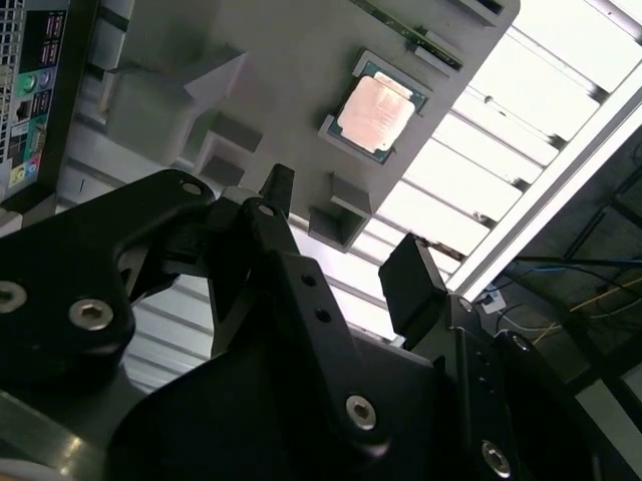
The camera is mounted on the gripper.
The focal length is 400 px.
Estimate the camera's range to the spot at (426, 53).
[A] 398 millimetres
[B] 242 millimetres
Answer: B
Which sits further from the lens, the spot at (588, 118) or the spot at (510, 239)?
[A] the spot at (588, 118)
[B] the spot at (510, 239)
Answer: B
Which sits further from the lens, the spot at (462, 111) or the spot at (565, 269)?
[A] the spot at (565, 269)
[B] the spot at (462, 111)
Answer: A
